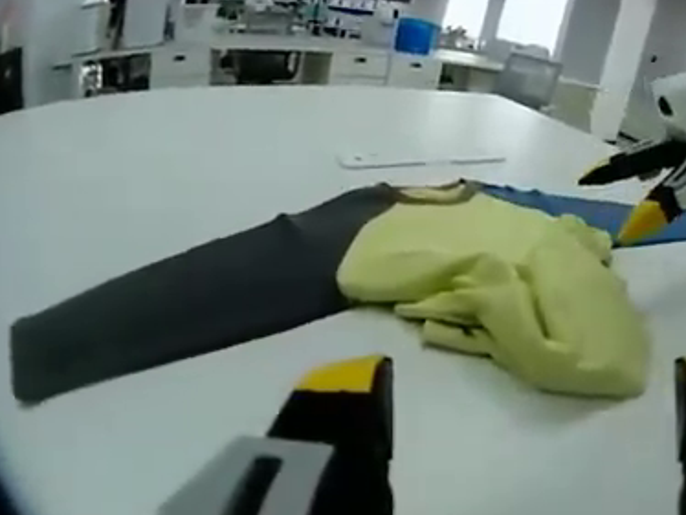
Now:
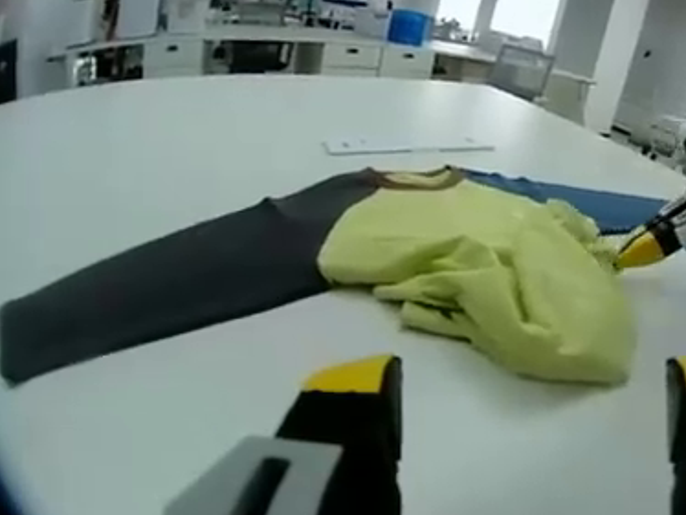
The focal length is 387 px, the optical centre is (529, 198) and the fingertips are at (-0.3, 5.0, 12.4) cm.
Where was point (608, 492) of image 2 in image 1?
[624, 500]
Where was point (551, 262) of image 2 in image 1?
[567, 277]
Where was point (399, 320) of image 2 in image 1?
[421, 338]
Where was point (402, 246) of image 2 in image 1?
[421, 262]
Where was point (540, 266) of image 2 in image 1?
[556, 281]
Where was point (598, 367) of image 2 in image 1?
[615, 380]
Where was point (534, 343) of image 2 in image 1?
[554, 359]
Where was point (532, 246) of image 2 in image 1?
[548, 261]
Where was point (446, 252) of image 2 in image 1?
[465, 269]
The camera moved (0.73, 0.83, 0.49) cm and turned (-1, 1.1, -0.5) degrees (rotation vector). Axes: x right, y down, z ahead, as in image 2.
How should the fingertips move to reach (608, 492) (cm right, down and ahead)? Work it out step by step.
In image 1: (624, 500)
Lens distortion: too large to triangulate
Depth by eye ≈ 16.6 cm
Right of the camera ≈ 4.4 cm
Down from the camera ≈ 16.4 cm
Offset = (right, down, depth) - fingertips = (4.4, 16.4, 16.6) - (-0.3, 5.0, 12.4) = (4.7, 11.4, 4.2) cm
Is that point where the fingertips would close? no
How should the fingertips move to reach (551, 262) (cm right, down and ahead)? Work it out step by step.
In image 1: (567, 277)
Lens distortion: small
With the camera's turn undone = (567, 277) rotated by (1, -1.1, 0.5) degrees = (559, 270)
Shift in x = 559 - 551 = 8 px, too small to triangulate
Depth by eye ≈ 31.9 cm
Right of the camera = (x - centre x) × depth / focal length = (551 - 529) × 31.9 / 387 = 1.8 cm
Down from the camera = (y - centre y) × depth / focal length = (262 - 198) × 31.9 / 387 = 5.3 cm
Offset = (right, down, depth) - fingertips = (1.8, 5.3, 31.9) - (-0.3, 5.0, 12.4) = (2.1, 0.3, 19.5) cm
Is that point where the fingertips would close? no
